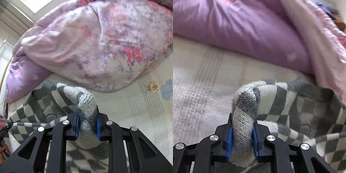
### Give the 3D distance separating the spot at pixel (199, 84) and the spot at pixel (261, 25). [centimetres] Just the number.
25.5

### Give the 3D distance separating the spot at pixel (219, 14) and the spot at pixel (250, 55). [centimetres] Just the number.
16.5

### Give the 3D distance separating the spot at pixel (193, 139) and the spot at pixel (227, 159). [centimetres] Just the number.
17.7

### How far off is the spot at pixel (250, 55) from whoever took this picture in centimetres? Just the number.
33.5

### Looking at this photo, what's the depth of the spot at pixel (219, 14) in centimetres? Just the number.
27.4

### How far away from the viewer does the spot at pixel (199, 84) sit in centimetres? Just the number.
23.9

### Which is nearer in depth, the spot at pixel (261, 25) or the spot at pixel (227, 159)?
spot at pixel (227, 159)

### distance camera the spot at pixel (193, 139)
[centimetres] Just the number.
18.3

